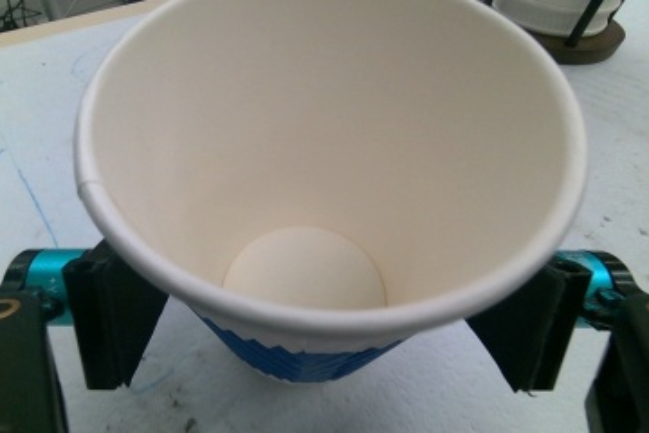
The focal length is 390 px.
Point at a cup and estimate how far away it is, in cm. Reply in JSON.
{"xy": [321, 181], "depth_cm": 11.5}
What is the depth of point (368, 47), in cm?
9.5
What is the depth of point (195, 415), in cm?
11.7
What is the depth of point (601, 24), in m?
0.268
